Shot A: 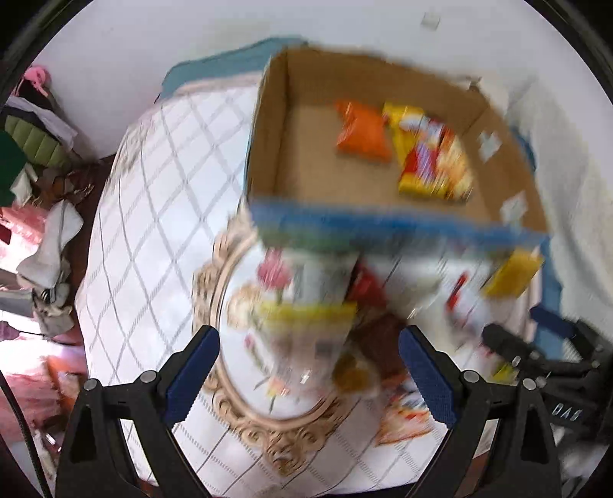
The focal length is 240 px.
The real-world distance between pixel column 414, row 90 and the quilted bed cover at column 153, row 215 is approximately 39.2 centimeters.
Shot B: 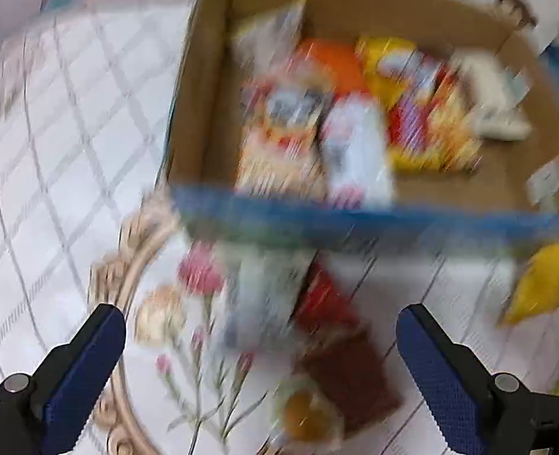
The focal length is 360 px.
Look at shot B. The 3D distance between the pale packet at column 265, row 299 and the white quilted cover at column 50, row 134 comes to 26.0 centimeters.
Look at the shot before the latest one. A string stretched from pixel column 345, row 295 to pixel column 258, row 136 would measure 17.0 centimeters.
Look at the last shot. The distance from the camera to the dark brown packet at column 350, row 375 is 27.5 centimeters.
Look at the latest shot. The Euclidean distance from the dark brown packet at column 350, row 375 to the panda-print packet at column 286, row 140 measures 19.5 centimeters.
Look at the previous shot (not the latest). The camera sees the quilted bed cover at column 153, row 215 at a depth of 24.7 centimeters.
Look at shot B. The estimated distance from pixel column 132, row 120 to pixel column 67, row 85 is 10.2 centimeters.
